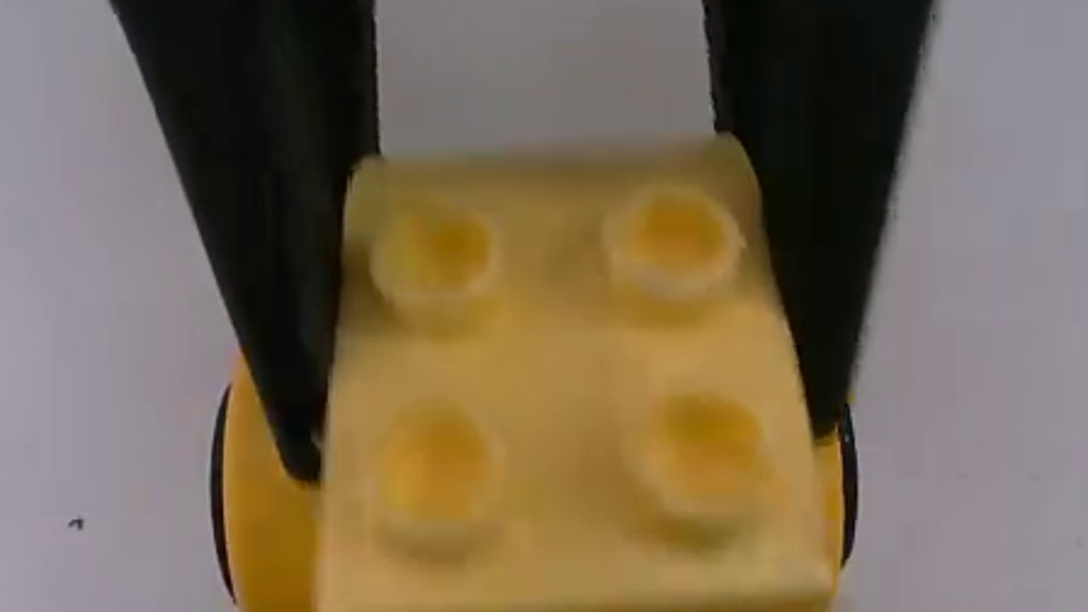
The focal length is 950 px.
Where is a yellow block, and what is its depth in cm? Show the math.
Location: (574, 484)
Edges: (329, 427), (802, 396)
Size in pixels = √((802 − 329)² + (427 − 396)²) = 474 px
Actual size ≈ 3.5 cm
Depth = focal length × actual size / size in pixels = 950 × 3.5 / 474 = 7.0 cm
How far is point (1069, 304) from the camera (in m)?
0.129
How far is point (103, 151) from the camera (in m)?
0.151
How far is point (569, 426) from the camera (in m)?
0.069
